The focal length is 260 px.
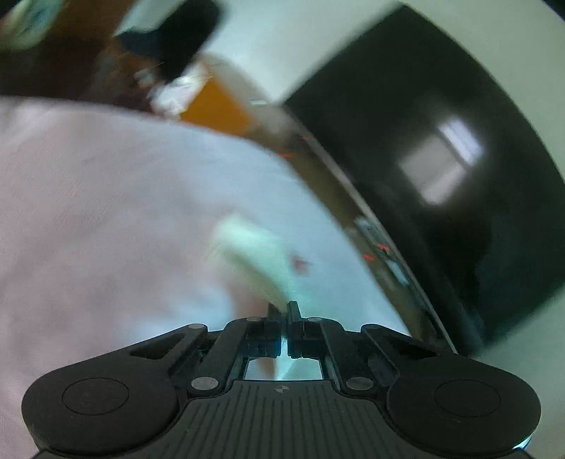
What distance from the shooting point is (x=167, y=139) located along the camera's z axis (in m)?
0.174

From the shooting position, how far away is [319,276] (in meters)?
0.232

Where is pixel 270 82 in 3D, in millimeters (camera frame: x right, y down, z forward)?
(-58, -811, 1145)

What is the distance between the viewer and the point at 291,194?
0.989 ft

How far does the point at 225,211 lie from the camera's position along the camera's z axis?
0.180m

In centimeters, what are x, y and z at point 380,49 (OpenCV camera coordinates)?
(33.4, -66.4, 67.7)

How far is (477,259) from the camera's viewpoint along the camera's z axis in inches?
26.50

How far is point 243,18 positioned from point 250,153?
153.9 cm

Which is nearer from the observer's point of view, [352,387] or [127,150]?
[352,387]

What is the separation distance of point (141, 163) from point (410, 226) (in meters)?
0.794

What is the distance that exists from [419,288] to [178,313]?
2.771ft

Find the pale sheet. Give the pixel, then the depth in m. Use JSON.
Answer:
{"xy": [106, 212], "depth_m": 0.105}

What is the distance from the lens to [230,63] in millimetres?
1234

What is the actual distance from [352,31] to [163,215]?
131.7 cm

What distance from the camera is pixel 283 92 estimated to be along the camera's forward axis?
1125mm

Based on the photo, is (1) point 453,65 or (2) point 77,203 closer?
(2) point 77,203

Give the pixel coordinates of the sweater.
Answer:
(254, 254)

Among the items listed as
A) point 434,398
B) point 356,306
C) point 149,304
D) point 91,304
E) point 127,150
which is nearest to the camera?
point 434,398

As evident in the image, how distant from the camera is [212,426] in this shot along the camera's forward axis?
4.6 cm
